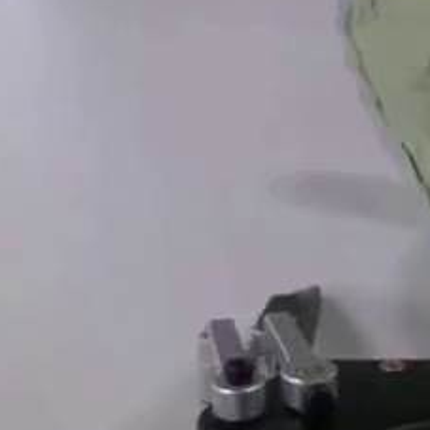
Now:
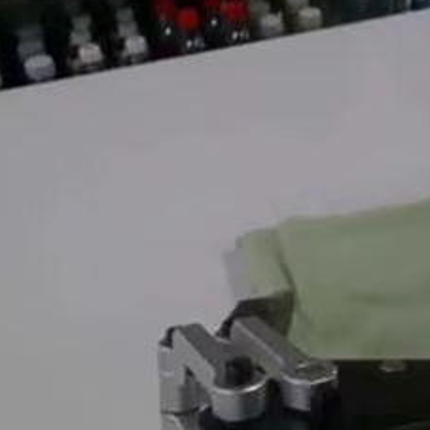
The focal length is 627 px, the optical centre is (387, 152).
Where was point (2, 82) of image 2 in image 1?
out of view
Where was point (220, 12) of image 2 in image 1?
out of view
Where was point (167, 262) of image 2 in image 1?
[323, 68]
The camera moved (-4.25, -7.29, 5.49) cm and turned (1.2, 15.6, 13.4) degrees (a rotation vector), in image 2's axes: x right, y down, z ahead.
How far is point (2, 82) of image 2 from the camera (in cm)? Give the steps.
Match in image 1: out of view, so can't triangulate
Estimated depth ≈ 93.6 cm
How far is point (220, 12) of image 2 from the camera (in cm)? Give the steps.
Match in image 1: out of view, so can't triangulate
Estimated depth ≈ 101.0 cm
